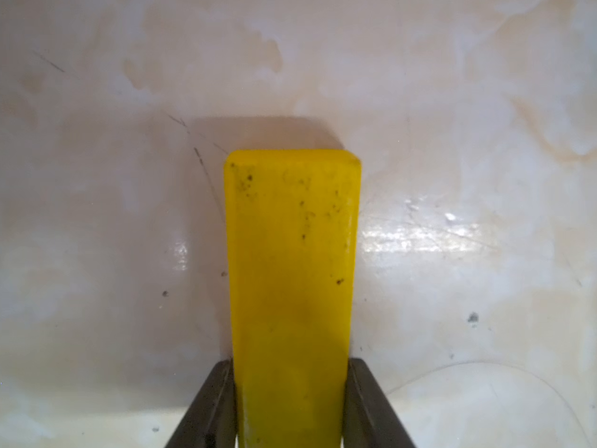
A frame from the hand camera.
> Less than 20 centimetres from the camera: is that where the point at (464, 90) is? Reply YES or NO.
YES.
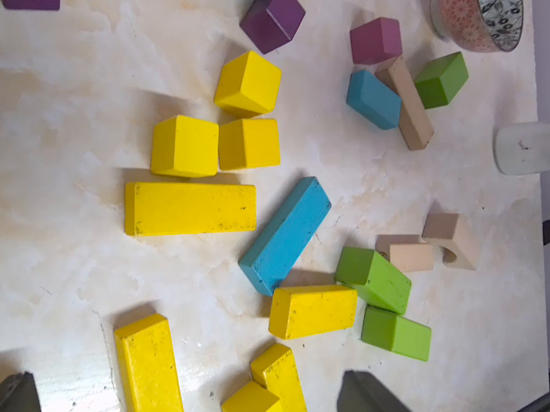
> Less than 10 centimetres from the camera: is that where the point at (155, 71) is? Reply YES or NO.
NO.
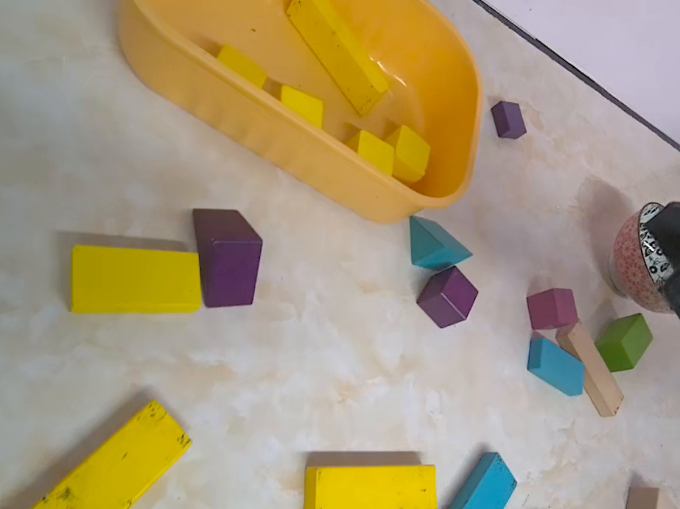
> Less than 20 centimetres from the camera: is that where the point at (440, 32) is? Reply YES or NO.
NO.
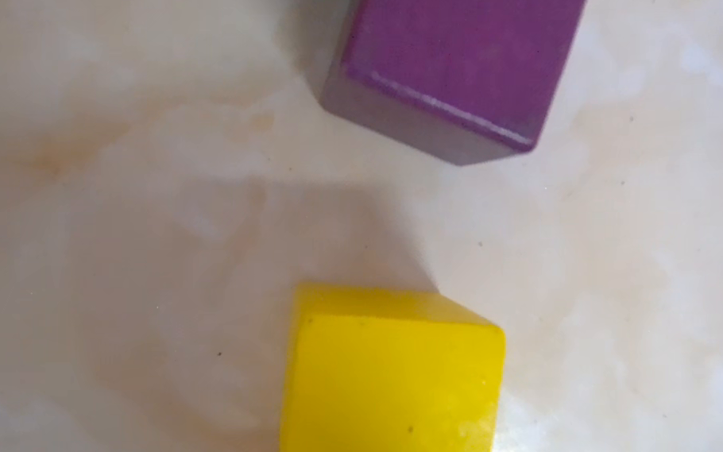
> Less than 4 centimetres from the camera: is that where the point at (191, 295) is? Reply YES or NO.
NO.
